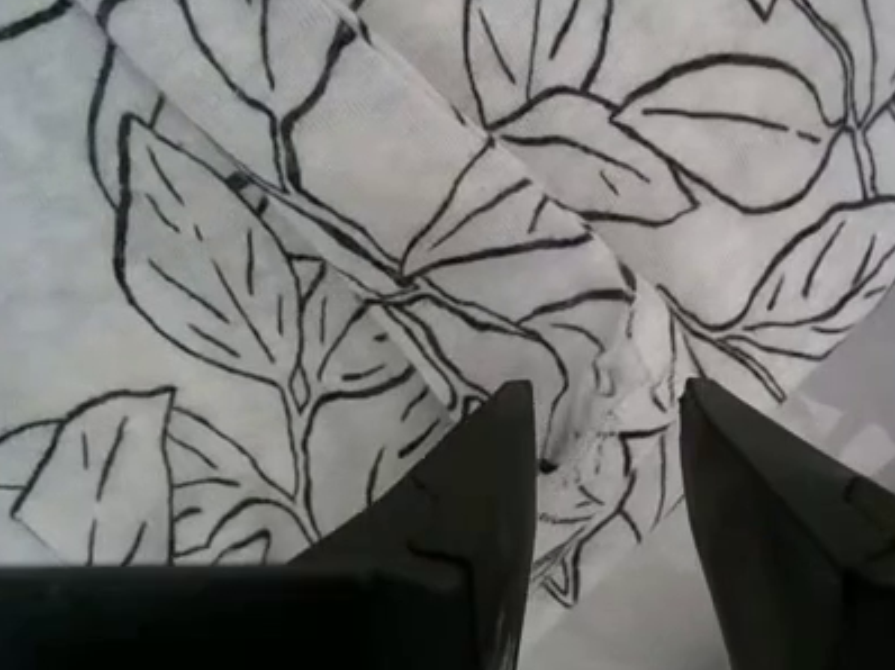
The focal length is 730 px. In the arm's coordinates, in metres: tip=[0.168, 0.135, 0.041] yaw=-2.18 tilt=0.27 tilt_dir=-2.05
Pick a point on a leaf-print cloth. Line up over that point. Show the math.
Leaf-print cloth: at (300, 156)
Spot straight below the gripper: (553, 346)
Offset right in the image ≈ -0.042 m
Offset up in the image ≈ 0.035 m
Image right, in the arm's axes = (cos(yaw), sin(yaw)) = (cos(-2.18), sin(-2.18)) = (-0.572, -0.820)
Image up, in the arm's axes = (-sin(yaw), cos(yaw)) = (0.820, -0.572)
Move = offset right * image right + offset up * image up = -0.042 * (-0.572, -0.820) + 0.035 * (0.820, -0.572) = (0.053, 0.014) m
New position = tip + move = (0.168, 0.135) + (0.053, 0.014) = (0.221, 0.149) m
Length of the move = sqrt(0.053^2 + 0.014^2) = 0.055 m
Lined up before moving (within 0.02 m)? 0.055 >= 0.02, so no
